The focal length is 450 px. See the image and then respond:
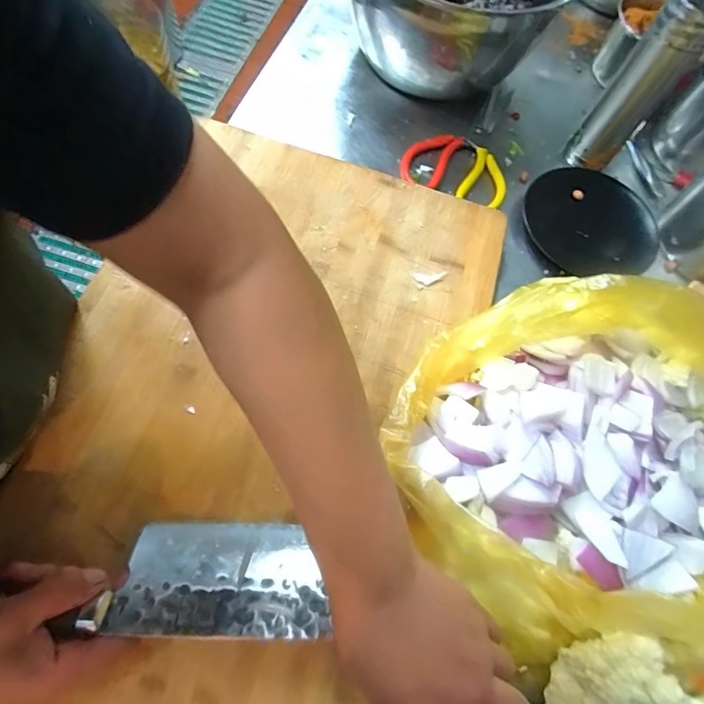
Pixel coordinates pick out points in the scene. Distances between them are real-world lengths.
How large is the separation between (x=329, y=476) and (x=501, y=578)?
0.640ft

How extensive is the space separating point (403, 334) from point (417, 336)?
0.047 feet

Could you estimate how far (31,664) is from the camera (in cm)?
28.0

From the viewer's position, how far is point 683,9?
1.468 feet

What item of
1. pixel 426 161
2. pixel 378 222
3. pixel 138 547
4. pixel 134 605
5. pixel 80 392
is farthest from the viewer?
pixel 426 161

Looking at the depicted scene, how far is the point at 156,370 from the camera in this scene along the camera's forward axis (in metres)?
0.423

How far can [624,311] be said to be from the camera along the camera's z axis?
1.167 feet

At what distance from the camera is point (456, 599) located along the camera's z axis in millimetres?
283

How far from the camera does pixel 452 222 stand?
0.524 metres

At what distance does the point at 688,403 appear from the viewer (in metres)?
0.418

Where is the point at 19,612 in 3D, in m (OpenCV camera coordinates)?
(-0.211, 0.163, 0.285)

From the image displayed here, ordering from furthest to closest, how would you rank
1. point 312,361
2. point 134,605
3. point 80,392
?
point 80,392
point 134,605
point 312,361

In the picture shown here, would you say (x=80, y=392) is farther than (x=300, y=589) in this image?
Yes

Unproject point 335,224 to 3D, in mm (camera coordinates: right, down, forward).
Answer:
(-20, -146, 503)

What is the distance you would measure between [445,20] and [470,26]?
0.030 metres

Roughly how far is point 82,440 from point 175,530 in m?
0.116

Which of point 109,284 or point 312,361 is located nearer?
point 312,361

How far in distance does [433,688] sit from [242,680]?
0.168 m

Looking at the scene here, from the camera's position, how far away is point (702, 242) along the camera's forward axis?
0.544 meters

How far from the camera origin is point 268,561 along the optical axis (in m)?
0.355

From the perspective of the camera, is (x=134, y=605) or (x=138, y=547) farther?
(x=138, y=547)

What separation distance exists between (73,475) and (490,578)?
0.353 m

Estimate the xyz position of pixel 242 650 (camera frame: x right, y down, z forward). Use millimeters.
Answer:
(-86, 230, 354)
